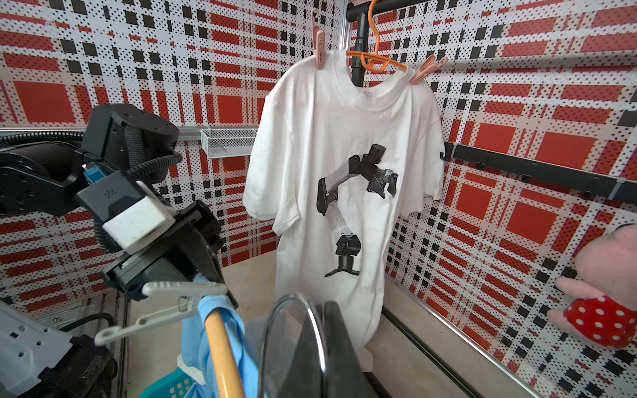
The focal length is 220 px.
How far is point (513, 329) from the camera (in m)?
0.551
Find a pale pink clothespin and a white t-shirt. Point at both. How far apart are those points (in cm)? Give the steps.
Pale pink clothespin: pixel (430, 67), depth: about 43.6 cm
White t-shirt: pixel (323, 118), depth: about 41.9 cm
Difference across the image: about 23.0 cm
Depth difference = 43.6 - 41.9 = 1.7 cm
Straight-line distance = sqrt(difference across the image^2 + depth difference^2) = sqrt(23.0^2 + 1.7^2) = 23.1 cm
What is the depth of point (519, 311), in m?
0.532
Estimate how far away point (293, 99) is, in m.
0.383
